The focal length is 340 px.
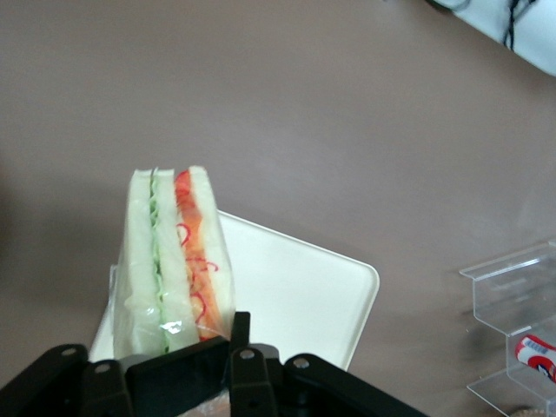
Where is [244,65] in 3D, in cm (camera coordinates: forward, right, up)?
(47.2, -5.0, 20.7)

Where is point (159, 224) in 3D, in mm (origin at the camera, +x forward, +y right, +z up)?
(161, -58, -6)

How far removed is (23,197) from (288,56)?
395mm

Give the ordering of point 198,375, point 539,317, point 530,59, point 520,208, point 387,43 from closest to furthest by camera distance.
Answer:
point 198,375 → point 387,43 → point 530,59 → point 520,208 → point 539,317

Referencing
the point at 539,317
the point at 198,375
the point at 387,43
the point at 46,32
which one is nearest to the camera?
the point at 198,375

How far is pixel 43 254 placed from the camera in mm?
420

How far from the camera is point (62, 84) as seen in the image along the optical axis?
1.346ft

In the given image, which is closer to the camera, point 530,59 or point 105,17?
point 105,17

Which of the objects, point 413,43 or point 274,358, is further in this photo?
point 413,43

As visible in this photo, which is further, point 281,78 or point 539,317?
point 539,317

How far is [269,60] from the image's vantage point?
482 millimetres

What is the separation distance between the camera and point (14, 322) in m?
0.417

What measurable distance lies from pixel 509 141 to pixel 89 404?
2.407ft

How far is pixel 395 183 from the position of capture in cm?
55.5

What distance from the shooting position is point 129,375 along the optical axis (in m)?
0.101

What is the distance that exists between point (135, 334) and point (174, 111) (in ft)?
1.234

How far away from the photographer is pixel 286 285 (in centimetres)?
51.5

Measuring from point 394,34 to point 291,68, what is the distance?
0.606ft

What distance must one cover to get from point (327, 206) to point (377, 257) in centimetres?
12.5

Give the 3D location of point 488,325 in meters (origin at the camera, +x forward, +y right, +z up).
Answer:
(0.643, 0.400, -0.216)

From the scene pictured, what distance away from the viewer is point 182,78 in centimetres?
44.9

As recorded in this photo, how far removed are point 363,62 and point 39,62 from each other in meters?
0.438

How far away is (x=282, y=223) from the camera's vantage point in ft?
1.666
